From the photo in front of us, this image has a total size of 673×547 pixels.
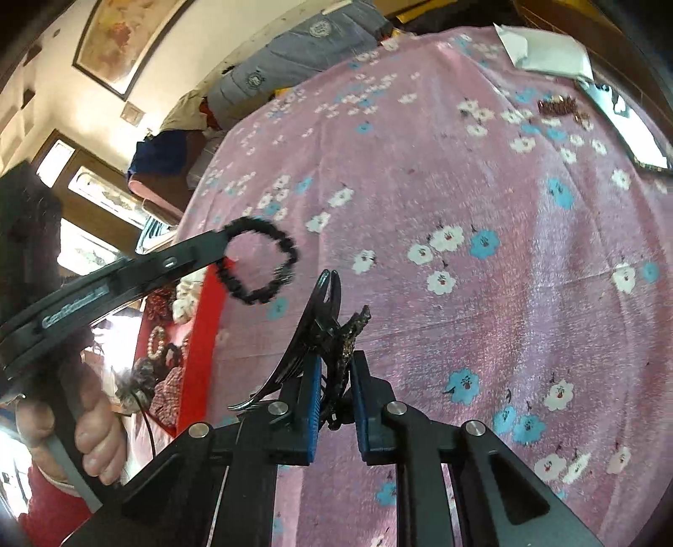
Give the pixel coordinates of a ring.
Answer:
(257,265)

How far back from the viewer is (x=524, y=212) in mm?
147

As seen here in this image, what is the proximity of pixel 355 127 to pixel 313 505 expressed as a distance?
1.347 feet

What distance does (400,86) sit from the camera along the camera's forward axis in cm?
28.0

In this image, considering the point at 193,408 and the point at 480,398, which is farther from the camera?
the point at 193,408

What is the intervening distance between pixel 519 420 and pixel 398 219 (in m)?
0.18

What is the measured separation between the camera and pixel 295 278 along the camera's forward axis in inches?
9.69

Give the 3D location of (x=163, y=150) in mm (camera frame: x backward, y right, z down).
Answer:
(-1340, -1189, -982)

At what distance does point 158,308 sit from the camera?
359 millimetres

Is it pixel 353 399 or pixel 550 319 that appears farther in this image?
pixel 550 319

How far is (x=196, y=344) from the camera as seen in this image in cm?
25.9

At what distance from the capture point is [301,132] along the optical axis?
1.188 ft

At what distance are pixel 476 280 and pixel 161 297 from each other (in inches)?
17.53

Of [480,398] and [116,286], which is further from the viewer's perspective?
[480,398]

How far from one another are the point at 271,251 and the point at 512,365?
0.26m

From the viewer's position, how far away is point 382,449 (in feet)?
0.21

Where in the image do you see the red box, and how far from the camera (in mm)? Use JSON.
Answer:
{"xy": [202, 345], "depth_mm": 266}

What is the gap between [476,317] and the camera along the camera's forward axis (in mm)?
148

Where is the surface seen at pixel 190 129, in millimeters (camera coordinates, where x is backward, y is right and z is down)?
(-1476, -1084, -1230)
